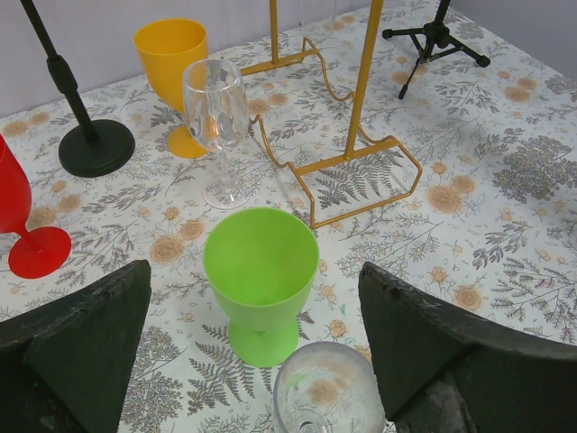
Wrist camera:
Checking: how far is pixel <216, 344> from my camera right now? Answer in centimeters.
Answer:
Approx. 40.1 centimeters
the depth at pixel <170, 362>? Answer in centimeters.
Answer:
Approx. 38.7 centimeters
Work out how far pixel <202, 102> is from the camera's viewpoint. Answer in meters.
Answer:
Approx. 0.371 meters
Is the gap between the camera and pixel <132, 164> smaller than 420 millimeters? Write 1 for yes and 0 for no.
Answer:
0
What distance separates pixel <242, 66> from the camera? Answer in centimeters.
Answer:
Approx. 69.3 centimeters
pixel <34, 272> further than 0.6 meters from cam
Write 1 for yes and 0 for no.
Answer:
0
